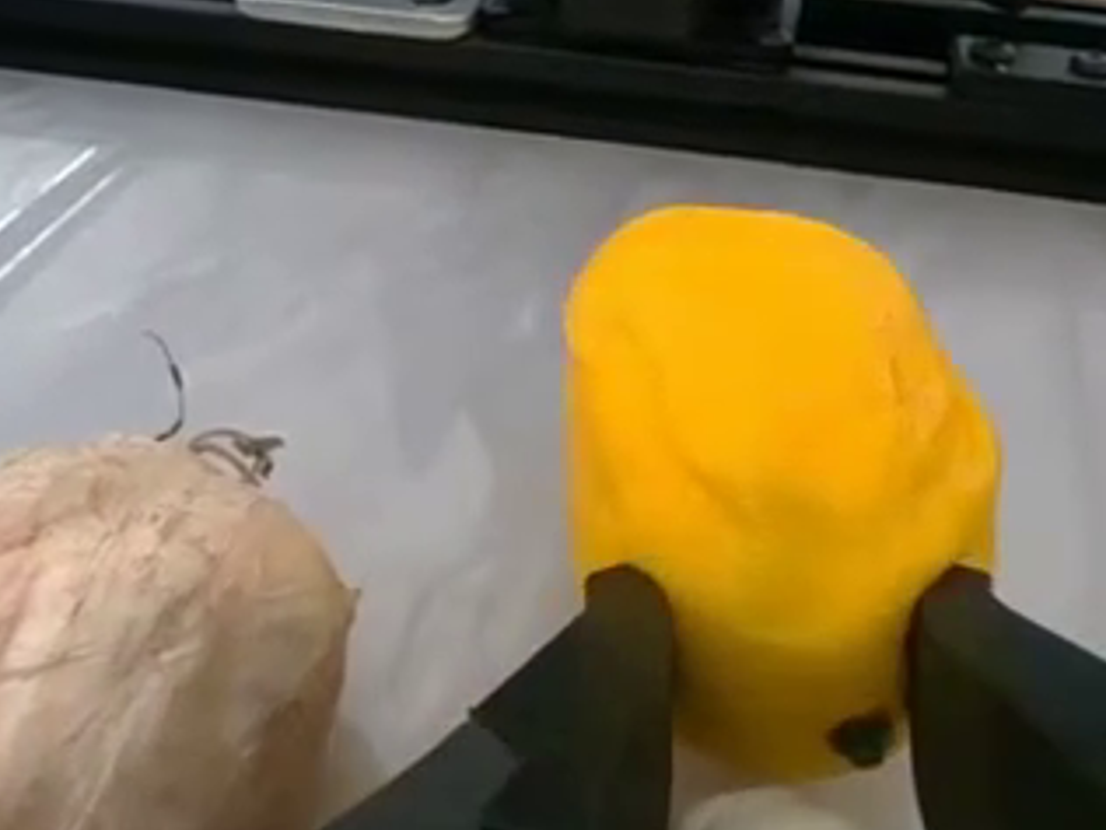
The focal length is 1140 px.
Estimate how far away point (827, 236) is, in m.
0.12
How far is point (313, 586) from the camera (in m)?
0.11
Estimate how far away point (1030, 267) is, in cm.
20.5
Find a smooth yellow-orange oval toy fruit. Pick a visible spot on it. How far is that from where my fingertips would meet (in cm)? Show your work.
Where the fingertips would meet: at (786, 643), depth: about 11.0 cm
Smooth yellow-orange oval toy fruit: at (785, 450), depth: about 9.8 cm
Ahead = object depth - fingertip depth = 9.8 - 11.0 = -1.2 cm
Right of the fingertips: about -0.1 cm
Down from the fingertips: about -1.9 cm
Total distance = sqrt(ahead^2 + right^2 + down^2) = sqrt((-1.2)^2 + (-0.1)^2 + (-1.9)^2) = 2.2 cm
